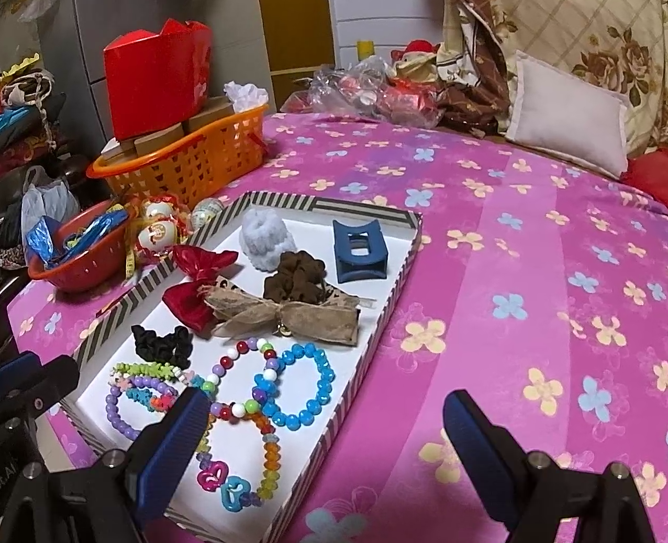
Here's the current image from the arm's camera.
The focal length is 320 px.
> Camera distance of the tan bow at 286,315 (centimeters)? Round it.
~24 cm
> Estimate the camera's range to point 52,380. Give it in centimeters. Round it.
~10 cm
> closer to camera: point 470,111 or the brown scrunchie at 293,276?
the brown scrunchie at 293,276
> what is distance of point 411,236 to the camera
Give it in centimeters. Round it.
~34 cm
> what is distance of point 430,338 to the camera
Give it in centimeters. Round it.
~24 cm
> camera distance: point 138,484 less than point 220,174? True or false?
true
